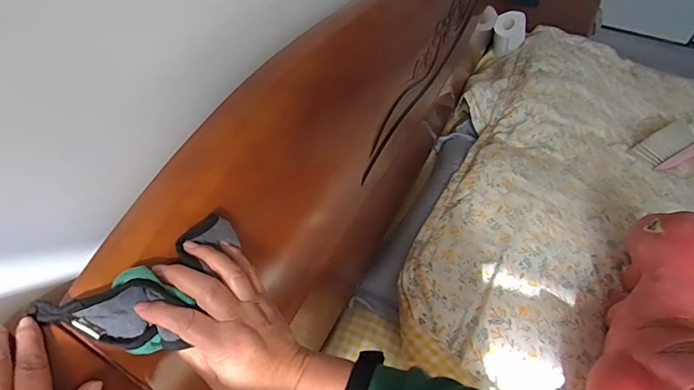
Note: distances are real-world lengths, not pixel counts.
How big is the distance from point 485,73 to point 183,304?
1.176m

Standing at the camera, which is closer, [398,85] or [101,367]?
[101,367]

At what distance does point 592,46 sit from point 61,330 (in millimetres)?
1560

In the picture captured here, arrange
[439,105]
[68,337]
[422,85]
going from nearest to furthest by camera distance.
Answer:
1. [68,337]
2. [422,85]
3. [439,105]

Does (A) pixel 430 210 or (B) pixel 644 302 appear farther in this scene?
(A) pixel 430 210

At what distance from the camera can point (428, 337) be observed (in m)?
0.804

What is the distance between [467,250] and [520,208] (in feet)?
0.518

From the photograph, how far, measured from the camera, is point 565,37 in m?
1.446

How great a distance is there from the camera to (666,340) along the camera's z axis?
28.80 inches

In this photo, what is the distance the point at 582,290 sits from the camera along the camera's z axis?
0.951m

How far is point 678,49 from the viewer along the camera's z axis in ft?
7.150

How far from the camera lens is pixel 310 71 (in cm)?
55.2

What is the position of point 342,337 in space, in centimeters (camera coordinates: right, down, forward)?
(-0.9, 27.6, 88.0)

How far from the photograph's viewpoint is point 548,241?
98.1 cm

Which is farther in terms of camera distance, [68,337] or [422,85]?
[422,85]

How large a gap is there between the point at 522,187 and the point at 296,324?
22.06 inches

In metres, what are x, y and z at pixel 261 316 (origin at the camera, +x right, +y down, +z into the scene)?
(-0.071, 0.100, 0.370)

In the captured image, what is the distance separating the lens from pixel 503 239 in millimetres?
948

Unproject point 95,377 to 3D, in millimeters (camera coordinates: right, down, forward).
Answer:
(-184, 134, 320)

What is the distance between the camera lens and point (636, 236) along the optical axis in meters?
0.906

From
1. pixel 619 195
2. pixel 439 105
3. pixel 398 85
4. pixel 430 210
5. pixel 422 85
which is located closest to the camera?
pixel 398 85

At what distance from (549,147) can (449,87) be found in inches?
11.32

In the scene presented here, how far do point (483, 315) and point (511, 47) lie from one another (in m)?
0.892
